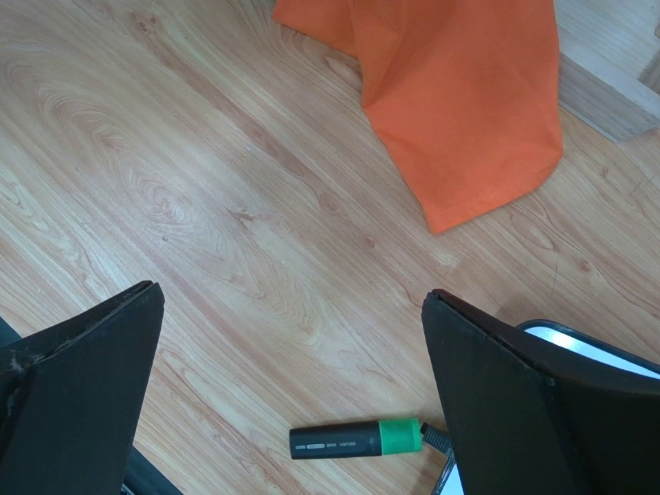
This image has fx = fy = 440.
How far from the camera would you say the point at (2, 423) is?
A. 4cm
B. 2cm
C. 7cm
C
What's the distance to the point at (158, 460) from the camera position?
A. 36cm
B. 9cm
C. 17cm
A
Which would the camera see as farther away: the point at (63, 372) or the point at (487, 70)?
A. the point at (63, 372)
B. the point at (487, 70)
B
